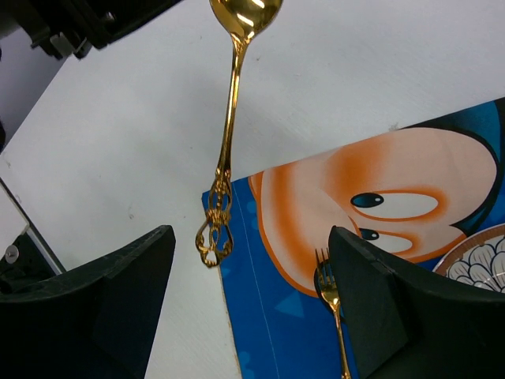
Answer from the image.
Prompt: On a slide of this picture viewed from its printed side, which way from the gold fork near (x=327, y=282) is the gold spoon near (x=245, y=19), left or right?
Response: Left

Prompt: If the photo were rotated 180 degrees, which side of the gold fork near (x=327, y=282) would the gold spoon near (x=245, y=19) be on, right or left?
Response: Right

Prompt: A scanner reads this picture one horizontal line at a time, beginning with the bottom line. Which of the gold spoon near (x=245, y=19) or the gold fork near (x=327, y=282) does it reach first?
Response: The gold fork

